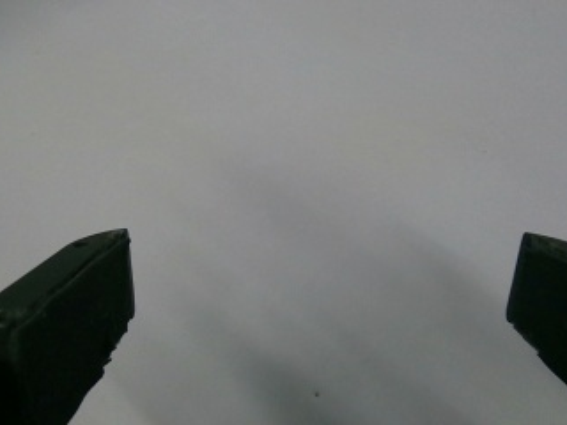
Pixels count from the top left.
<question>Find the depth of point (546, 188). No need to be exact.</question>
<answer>Roughly 0.17 m</answer>
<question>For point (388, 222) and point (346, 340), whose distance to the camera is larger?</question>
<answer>Point (388, 222)</answer>
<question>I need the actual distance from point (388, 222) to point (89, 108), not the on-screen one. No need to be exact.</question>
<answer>Roughly 0.17 m</answer>
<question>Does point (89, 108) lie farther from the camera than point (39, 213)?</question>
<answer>Yep</answer>
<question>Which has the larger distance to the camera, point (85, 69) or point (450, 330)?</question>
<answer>Point (85, 69)</answer>
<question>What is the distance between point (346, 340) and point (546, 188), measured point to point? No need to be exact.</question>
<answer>Roughly 0.11 m</answer>
